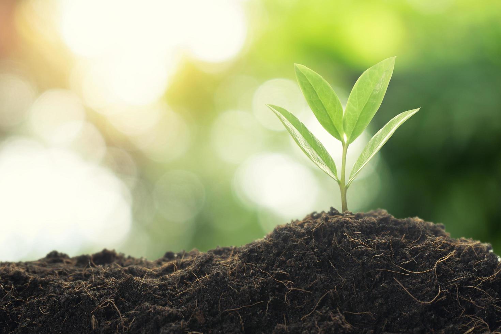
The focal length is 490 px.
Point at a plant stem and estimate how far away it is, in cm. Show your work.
Position in the image: (343, 179)
Edge pixels: (343, 212), (344, 143)
Size in the image = √((344 − 343)² + (212 − 143)²) = 69 px
Real size ≈ 4.5 cm
Distance from the camera = focal length × real size / size in the image = 490 × 4.5 / 69 = 32.0 cm
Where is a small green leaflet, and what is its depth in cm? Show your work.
Position in the image: (366, 98)
Edge pixels: (347, 142), (388, 58)
Size in the image = √((388 − 347)² + (142 − 58)²) = 93 px
Real size ≈ 6.0 cm
Distance from the camera = focal length × real size / size in the image = 490 × 6.0 / 93 = 31.6 cm
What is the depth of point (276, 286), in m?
0.273
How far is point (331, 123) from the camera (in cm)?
32.1
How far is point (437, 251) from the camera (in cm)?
28.9
